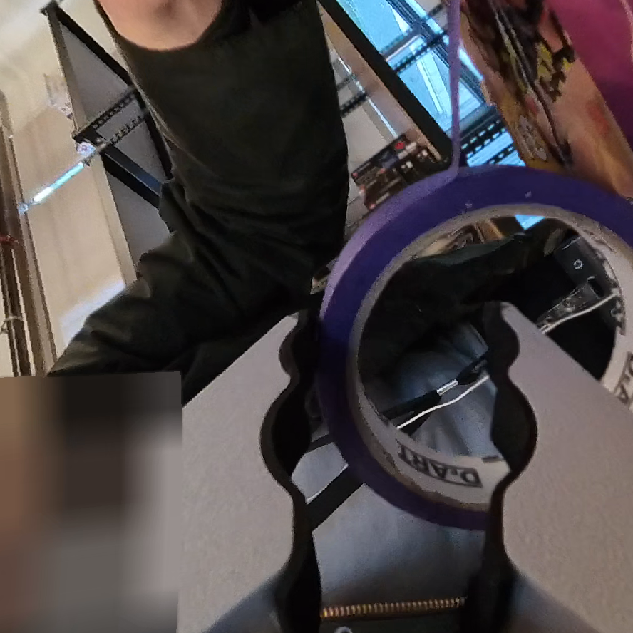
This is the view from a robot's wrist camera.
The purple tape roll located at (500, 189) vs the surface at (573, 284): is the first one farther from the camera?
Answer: no
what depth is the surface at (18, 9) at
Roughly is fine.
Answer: That's 443 cm.
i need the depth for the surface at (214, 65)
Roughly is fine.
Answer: Maybe 27 cm.
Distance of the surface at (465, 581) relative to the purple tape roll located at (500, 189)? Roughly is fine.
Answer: About 33 cm apart.
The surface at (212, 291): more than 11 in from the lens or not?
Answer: yes
